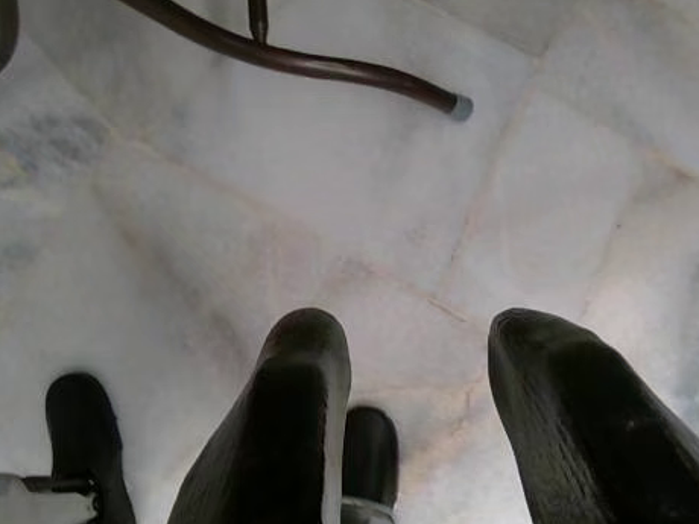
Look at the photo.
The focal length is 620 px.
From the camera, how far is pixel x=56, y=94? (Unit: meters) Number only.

0.731

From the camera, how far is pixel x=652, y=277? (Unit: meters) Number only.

0.655

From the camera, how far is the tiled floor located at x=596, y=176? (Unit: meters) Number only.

0.675

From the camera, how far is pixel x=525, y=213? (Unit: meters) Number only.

0.672

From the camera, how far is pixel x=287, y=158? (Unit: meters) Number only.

0.698

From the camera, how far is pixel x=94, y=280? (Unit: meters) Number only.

0.694

